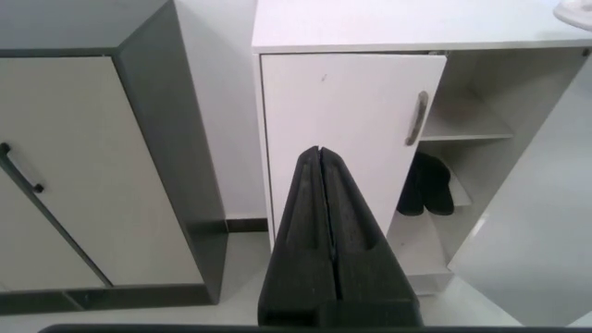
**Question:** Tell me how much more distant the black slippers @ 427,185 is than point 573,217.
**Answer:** 200 mm

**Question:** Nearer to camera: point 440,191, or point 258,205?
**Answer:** Point 440,191

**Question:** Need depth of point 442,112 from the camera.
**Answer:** 653 mm

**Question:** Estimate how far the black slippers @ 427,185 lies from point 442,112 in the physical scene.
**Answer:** 192 mm

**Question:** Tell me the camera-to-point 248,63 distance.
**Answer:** 698 mm

